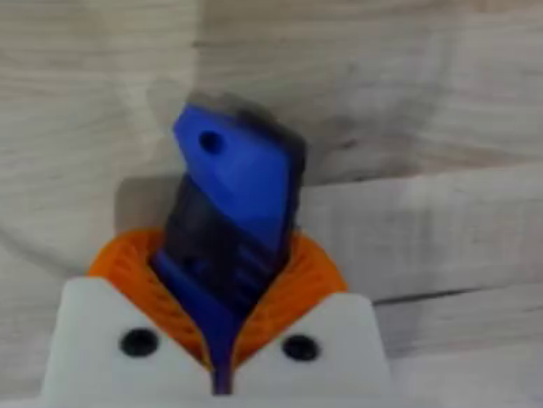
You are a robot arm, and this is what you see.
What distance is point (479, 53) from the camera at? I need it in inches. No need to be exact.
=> 7
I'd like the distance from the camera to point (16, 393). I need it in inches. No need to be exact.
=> 9
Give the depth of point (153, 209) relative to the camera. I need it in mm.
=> 192
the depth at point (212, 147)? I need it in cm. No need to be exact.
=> 17
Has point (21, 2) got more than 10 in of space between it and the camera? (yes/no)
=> No
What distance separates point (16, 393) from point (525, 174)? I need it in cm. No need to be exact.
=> 23
